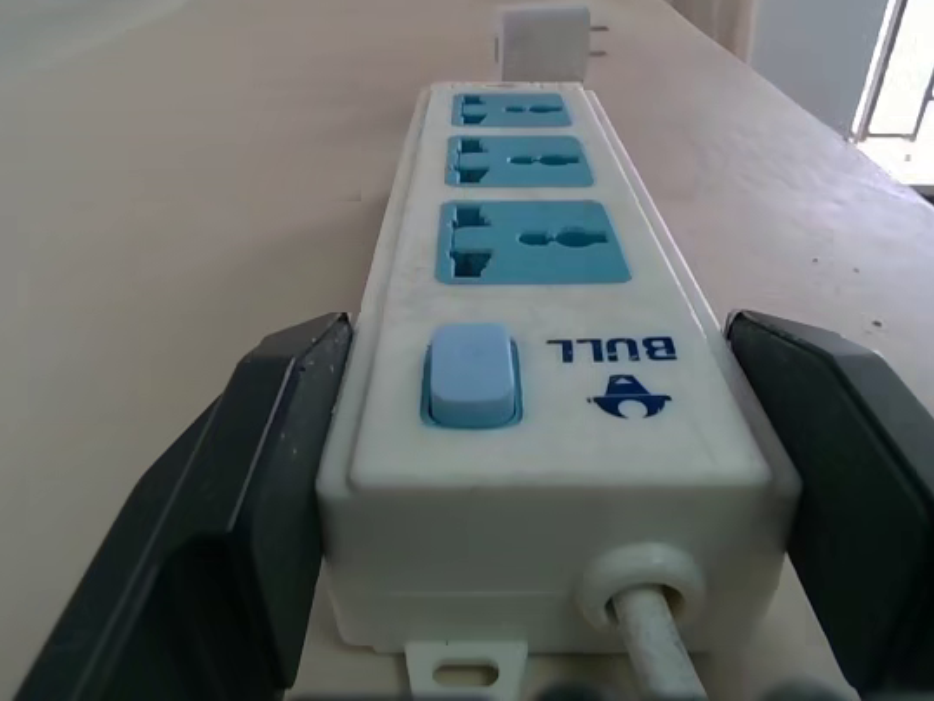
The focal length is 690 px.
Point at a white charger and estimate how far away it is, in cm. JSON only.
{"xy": [542, 42], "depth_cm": 29.2}
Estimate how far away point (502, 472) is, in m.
0.078
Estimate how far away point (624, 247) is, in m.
0.125
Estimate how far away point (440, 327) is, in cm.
9.6
